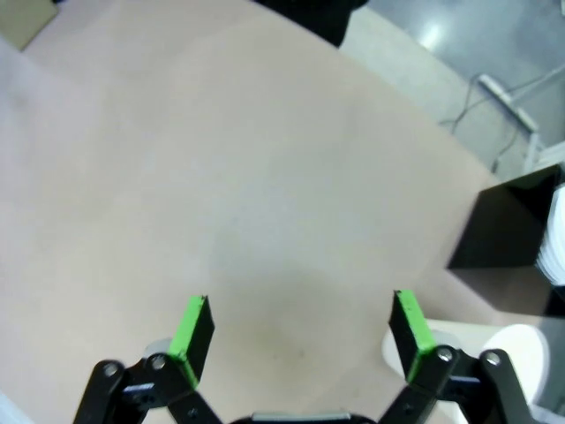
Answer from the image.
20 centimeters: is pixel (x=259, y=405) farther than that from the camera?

yes

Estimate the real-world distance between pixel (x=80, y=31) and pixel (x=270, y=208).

34.6 centimeters

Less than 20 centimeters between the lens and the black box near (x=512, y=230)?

no

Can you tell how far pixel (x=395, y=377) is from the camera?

30.9 centimeters

